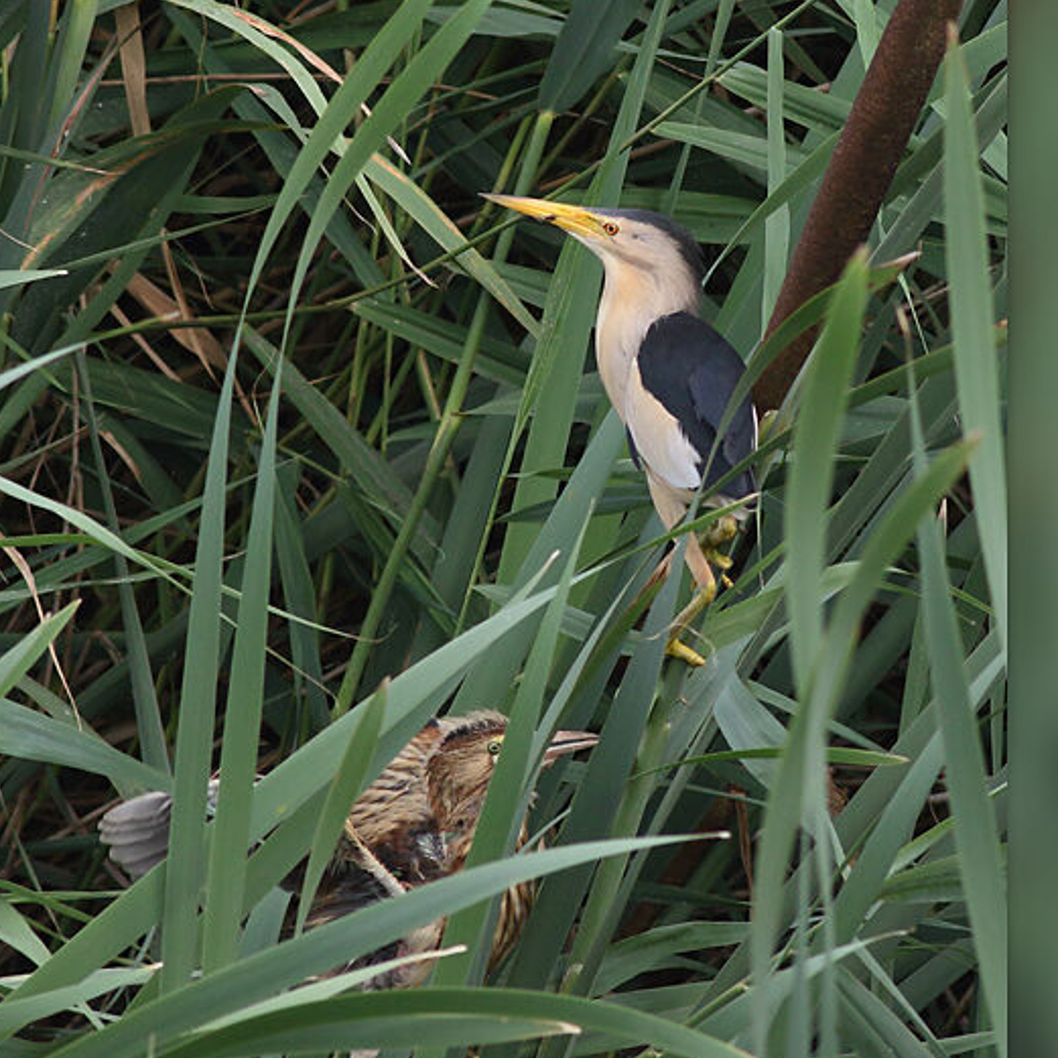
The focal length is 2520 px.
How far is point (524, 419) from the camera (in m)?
1.11
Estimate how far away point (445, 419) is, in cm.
110.6
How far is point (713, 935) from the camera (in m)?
1.05
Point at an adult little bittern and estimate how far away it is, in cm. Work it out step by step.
Pixel: (665, 376)
Opposite edges: (616, 210), (697, 660)
Span in the image = √((697 − 616)² + (660 − 210)²) = 457 px
Actual span ≈ 19.5 cm
Distance from the camera = focal length × actual span / span in the image = 2520 × 19.5 / 457 = 107.5 cm
